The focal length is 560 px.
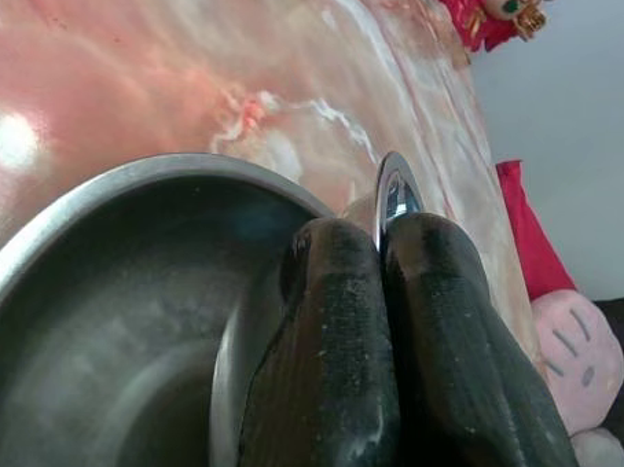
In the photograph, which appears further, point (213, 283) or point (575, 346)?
point (575, 346)

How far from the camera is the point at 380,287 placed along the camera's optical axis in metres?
0.076

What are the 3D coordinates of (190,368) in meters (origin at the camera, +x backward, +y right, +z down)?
(-0.164, -0.035, 0.039)

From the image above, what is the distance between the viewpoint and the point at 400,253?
0.085 meters

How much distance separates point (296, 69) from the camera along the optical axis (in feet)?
0.992

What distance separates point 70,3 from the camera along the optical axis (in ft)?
0.604

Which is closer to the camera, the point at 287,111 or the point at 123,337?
the point at 123,337

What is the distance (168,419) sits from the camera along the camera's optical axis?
15.2cm

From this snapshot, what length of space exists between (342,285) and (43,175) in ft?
0.360

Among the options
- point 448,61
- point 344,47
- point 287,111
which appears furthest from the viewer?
point 448,61

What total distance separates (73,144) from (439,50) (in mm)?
577

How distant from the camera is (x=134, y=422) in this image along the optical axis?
0.144m

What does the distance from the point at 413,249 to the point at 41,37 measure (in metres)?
0.142

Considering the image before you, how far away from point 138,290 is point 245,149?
9.6cm

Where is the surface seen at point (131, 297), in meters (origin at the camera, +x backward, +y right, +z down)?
(-0.151, -0.048, 0.017)

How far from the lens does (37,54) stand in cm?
16.5

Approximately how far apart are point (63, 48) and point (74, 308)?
0.086 m

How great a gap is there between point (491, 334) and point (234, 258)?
0.125 m

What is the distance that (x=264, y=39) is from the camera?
28.6cm

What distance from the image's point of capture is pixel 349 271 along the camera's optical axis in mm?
75

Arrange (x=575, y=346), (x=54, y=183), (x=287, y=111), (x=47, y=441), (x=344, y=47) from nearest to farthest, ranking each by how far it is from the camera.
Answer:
(x=47, y=441) → (x=54, y=183) → (x=287, y=111) → (x=344, y=47) → (x=575, y=346)

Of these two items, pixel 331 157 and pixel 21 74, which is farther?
pixel 331 157

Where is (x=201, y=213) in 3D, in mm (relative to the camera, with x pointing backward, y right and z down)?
(-166, -32, -6)
